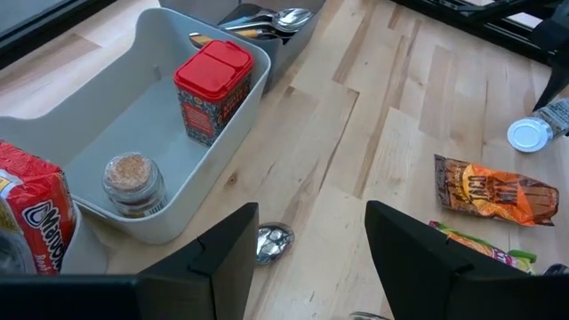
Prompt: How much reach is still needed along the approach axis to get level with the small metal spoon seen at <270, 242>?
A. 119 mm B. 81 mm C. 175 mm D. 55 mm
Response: A

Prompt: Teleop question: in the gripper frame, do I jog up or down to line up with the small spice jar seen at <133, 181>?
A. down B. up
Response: A

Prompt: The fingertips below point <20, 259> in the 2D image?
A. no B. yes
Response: A

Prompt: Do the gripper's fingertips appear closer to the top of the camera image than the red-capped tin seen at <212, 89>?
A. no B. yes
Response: A

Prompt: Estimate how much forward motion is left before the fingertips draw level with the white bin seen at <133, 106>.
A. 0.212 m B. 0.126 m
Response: A

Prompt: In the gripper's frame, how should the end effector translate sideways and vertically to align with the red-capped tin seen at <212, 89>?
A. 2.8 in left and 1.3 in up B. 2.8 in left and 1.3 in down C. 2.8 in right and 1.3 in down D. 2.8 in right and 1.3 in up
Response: A

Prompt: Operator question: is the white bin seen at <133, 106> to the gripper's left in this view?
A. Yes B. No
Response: A

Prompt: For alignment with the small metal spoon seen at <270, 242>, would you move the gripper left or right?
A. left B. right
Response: A

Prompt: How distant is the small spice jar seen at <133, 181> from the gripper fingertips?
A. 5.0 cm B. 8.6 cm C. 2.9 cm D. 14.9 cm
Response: D

